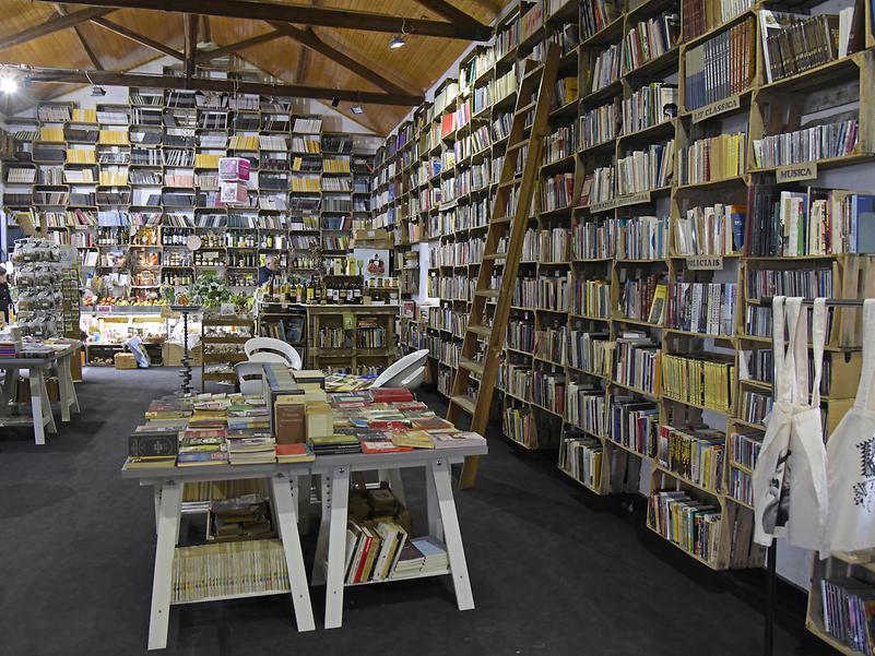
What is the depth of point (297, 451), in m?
2.842
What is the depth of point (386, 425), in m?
3.384
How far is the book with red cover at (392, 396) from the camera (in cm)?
403.1
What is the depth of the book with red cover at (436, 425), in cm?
345.7
